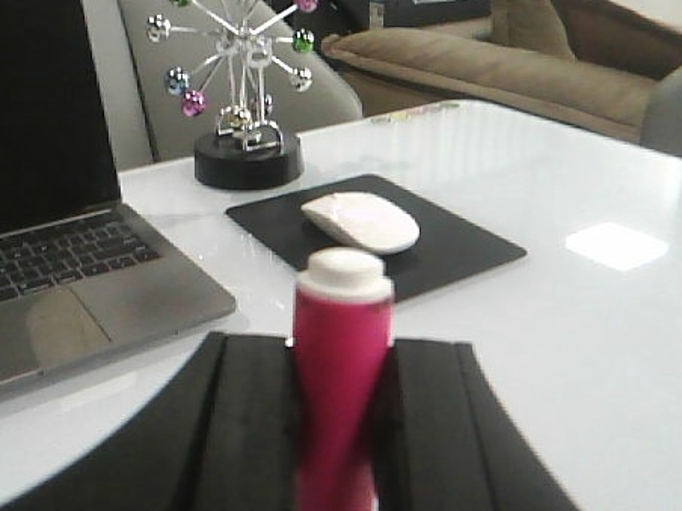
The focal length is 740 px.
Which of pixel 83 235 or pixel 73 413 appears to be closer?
pixel 73 413

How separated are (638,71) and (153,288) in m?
1.123

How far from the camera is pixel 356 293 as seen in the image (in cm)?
10.5

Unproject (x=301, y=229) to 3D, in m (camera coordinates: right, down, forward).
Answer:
(-0.032, -0.021, 0.591)

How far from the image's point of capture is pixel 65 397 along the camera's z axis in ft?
1.337

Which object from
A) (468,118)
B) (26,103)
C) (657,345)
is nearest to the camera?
(657,345)

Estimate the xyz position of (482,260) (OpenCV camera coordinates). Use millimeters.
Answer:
(105, 3, 550)

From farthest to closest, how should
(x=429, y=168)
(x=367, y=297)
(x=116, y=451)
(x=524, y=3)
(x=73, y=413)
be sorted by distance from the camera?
(x=524, y=3), (x=429, y=168), (x=73, y=413), (x=367, y=297), (x=116, y=451)

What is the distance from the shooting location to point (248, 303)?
49.5 cm

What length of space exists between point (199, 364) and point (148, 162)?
842 millimetres

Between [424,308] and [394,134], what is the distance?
365mm

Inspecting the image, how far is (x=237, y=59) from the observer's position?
671 mm

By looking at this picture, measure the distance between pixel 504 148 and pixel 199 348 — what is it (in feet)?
2.312

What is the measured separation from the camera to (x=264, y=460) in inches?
3.40

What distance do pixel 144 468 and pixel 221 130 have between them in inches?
25.48

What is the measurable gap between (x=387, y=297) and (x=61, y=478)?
50 millimetres

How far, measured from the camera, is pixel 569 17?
4.765ft

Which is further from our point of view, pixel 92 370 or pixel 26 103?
pixel 26 103

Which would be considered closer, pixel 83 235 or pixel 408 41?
pixel 83 235

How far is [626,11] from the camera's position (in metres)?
1.323

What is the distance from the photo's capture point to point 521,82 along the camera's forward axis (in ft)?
4.440

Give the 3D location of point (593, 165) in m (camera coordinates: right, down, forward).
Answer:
(0.250, -0.090, 0.732)

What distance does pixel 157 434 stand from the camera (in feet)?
0.286
